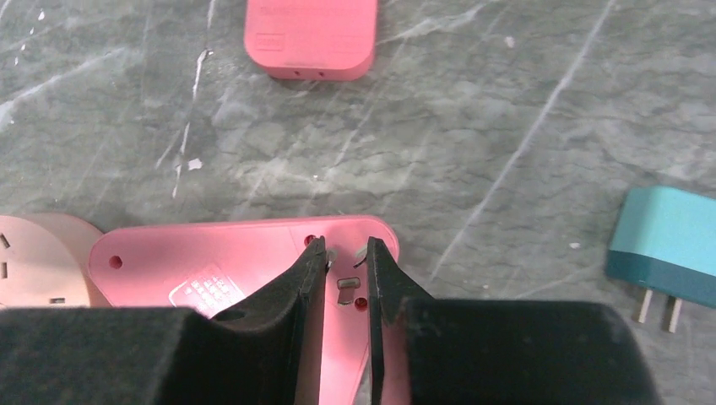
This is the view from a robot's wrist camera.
In camera coordinates, the teal two-pin adapter at <667, 240> has a depth of 6.0 in.
Measured from the camera, pixel <523, 274> is 7.2 in away.
Between pixel <311, 251> and the grey marbled table at <507, 126>, the nearer to the camera turns out to be pixel <311, 251>.
The vector from the grey marbled table at <507, 126> to pixel <13, 175> has a length of 10.9 in.
From pixel <395, 196> to the teal two-pin adapter at <667, 240> it is 4.7 in.
The 3D distance between pixel <311, 292> and pixel <311, 251> comes to 1.3 in.
